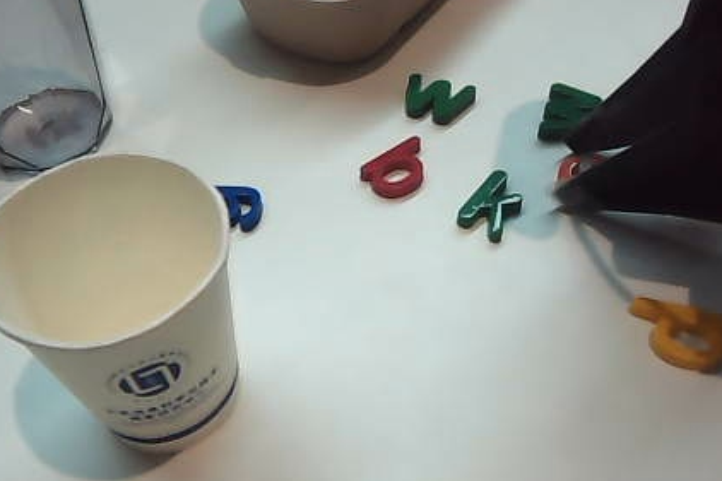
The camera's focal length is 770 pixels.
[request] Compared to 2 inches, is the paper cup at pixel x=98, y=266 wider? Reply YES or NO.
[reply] YES
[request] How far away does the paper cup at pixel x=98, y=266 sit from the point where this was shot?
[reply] 10.4 inches, roughly.
